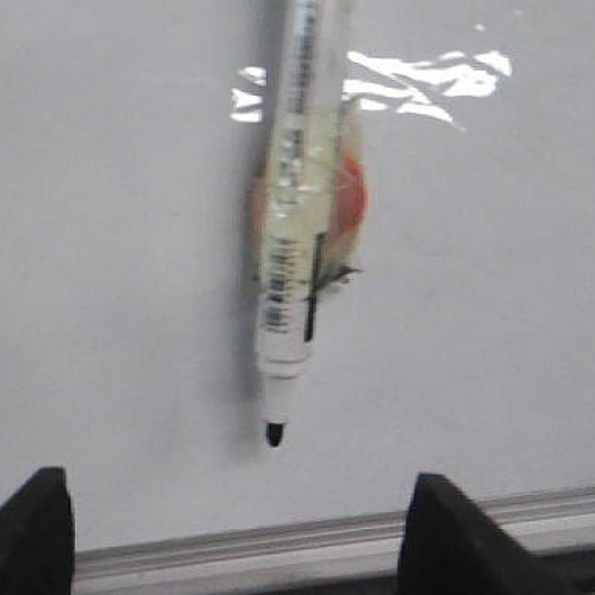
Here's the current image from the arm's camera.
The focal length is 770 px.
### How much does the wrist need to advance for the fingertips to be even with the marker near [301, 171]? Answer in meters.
0.084 meters

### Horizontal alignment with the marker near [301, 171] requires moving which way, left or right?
Right

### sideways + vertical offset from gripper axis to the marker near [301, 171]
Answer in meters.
Right: 0.016 meters and up: 0.038 meters

